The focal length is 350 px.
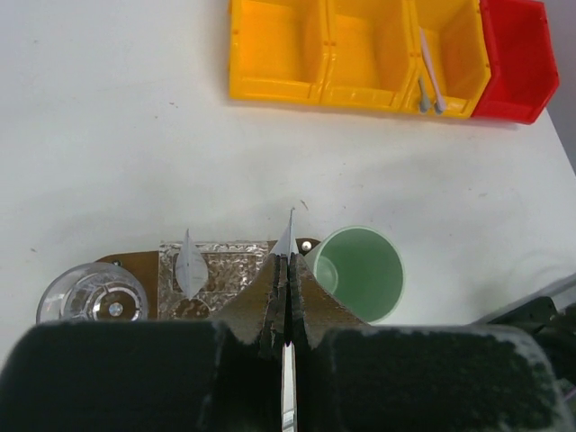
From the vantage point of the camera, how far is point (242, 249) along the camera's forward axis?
334 mm

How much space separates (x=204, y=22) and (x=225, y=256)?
35.3 centimetres

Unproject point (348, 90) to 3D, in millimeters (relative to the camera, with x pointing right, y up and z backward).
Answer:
(81, 173, -471)

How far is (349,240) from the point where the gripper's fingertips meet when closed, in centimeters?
20.5

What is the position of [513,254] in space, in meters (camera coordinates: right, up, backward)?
(0.347, -0.053, -0.539)

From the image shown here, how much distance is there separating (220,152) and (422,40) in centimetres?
38.0

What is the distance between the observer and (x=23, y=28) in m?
0.429

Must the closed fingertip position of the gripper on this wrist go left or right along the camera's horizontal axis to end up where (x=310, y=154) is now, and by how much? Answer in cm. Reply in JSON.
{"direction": "right", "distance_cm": 3.0}

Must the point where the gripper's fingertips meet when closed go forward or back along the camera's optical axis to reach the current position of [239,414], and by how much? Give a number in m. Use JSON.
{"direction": "back", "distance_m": 0.102}

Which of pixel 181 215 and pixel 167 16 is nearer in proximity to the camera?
pixel 181 215

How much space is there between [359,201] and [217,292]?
25.3 cm

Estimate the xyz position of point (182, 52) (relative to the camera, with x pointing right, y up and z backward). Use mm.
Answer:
(-143, 225, -471)

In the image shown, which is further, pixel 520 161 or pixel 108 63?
pixel 520 161

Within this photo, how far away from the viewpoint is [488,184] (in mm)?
552

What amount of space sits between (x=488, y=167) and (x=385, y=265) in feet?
1.114

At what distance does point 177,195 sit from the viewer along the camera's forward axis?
435mm

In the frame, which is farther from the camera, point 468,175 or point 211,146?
point 468,175

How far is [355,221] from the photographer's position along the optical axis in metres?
0.485

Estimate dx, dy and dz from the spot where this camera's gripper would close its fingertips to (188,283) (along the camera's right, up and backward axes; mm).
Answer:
(-72, -28, -106)

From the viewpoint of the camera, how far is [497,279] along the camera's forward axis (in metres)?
0.523

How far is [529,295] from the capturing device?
0.531 m

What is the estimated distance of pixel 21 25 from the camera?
0.428 m

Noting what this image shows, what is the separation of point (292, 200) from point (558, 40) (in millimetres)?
558

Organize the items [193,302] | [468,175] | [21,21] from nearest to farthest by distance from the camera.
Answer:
[193,302]
[21,21]
[468,175]

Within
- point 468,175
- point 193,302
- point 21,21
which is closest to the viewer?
point 193,302

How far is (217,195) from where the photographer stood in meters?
0.446

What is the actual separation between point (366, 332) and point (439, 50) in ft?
2.169
